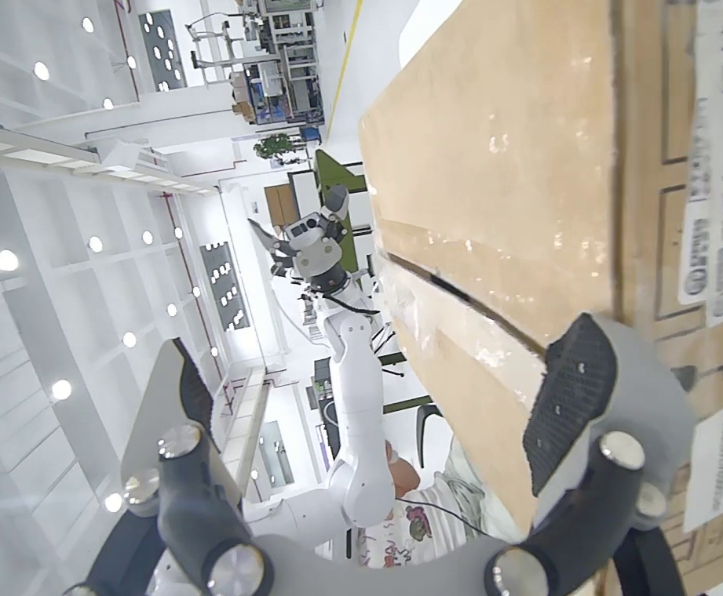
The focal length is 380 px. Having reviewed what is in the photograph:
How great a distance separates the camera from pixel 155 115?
17.752 feet

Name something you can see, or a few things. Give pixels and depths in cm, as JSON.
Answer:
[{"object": "box", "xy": [515, 115], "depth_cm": 10.7}]

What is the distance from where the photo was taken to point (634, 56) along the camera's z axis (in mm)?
68

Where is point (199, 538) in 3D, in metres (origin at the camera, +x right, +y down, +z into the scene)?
(-0.028, 0.041, 0.062)

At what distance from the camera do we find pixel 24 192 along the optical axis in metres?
4.487

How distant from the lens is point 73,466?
4.407 meters

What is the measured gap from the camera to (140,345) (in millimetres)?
5744

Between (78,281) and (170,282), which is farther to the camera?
(170,282)

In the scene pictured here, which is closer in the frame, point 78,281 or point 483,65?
point 483,65

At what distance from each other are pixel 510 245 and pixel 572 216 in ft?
0.106

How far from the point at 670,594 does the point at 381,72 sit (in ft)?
11.240

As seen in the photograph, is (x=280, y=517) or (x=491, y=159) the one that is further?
(x=280, y=517)

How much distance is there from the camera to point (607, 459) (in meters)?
0.063

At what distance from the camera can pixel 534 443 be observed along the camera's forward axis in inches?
3.33

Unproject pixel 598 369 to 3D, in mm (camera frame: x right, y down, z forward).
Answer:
(51, 15, 75)

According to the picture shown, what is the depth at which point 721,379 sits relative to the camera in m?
0.093

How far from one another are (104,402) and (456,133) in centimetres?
589.8

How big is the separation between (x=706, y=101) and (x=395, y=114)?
17.6 cm
